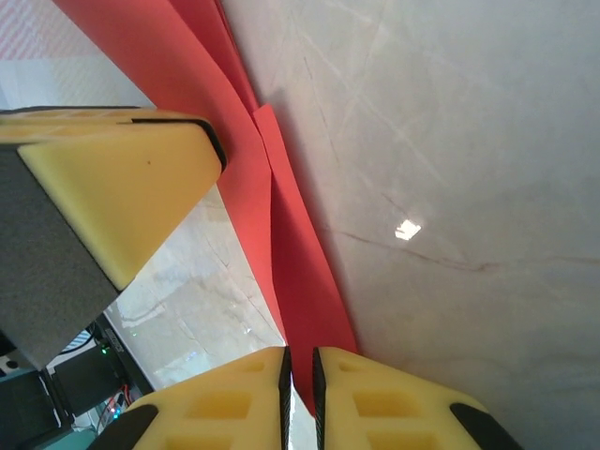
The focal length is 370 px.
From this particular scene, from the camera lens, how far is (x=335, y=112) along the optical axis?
73mm

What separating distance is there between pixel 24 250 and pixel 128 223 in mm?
21

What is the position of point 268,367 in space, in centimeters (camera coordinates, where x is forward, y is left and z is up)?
(7.7, 0.6, -2.9)

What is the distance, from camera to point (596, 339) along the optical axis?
0.052 m

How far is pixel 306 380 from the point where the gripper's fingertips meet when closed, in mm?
9

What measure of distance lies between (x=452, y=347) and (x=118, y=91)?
0.161m

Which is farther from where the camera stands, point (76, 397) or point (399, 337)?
point (76, 397)

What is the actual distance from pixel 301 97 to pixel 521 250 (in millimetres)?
51

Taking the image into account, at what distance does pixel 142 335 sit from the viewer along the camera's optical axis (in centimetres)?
30.8

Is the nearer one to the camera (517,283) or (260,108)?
(517,283)

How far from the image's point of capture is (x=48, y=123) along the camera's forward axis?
94 millimetres

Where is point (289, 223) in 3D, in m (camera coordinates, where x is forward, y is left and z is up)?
(0.091, 0.002, 0.001)

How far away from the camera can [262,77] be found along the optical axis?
0.086 meters

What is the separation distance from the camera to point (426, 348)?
0.250 ft

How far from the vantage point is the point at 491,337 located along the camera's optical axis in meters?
0.064

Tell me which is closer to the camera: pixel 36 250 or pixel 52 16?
pixel 36 250

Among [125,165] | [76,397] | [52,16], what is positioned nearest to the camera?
[125,165]

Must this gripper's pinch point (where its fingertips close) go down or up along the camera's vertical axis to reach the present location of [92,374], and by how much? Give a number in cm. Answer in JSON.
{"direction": "down", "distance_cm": 12.9}

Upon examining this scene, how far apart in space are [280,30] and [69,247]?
6.4 centimetres

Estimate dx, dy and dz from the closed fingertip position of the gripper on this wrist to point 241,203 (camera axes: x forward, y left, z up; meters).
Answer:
(0.011, 0.017, 0.041)

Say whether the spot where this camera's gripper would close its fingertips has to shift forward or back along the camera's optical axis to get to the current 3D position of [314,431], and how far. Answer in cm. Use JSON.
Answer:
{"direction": "forward", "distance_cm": 3.5}

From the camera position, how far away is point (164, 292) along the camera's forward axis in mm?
211

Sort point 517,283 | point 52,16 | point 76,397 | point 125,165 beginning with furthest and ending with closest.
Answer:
1. point 76,397
2. point 52,16
3. point 125,165
4. point 517,283

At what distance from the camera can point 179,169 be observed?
0.089 metres

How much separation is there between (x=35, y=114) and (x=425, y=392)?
4.98 inches

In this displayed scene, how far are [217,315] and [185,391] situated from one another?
9.4cm

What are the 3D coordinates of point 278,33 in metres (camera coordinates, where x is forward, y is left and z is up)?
(0.077, 0.004, 0.041)
